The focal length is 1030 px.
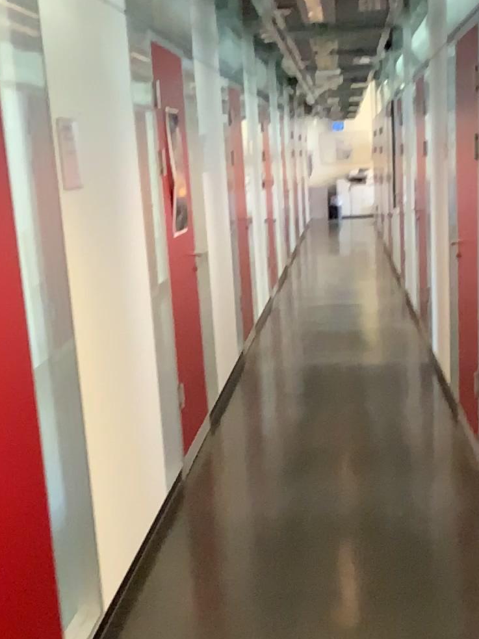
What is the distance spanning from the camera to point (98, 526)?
356 centimetres

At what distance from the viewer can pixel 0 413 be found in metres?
2.66

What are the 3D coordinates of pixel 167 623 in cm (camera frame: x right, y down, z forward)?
(-25, 105, 354)

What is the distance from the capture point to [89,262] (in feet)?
12.1

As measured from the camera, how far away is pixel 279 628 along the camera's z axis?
3.43 meters

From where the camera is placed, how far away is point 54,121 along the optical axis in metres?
3.44

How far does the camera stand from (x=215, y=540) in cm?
432

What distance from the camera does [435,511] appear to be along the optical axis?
4478mm

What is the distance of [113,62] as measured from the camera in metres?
4.07

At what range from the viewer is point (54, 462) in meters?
3.10
